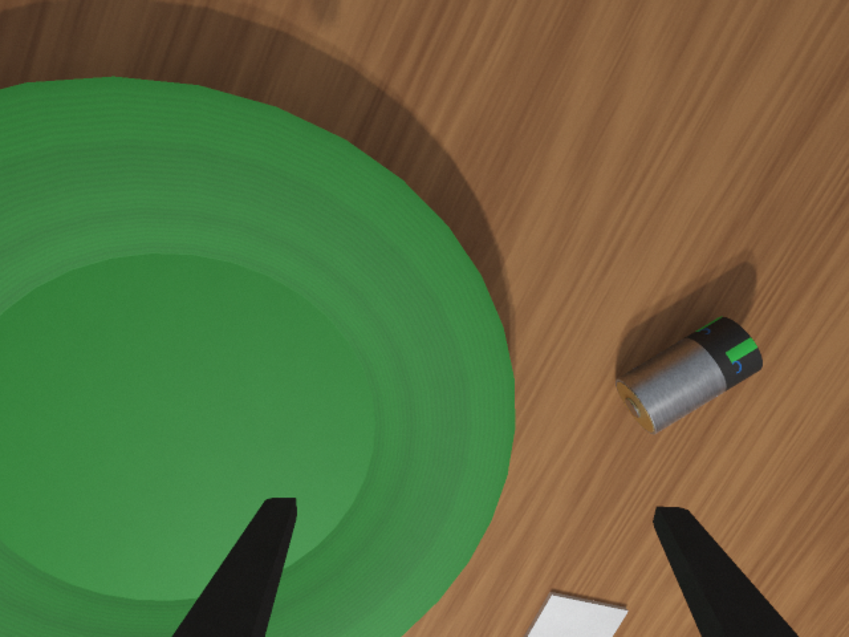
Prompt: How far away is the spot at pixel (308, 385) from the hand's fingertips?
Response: 4.1 inches.

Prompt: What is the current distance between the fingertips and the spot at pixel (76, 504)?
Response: 6.2 inches.

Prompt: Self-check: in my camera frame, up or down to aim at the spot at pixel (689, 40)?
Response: Up.

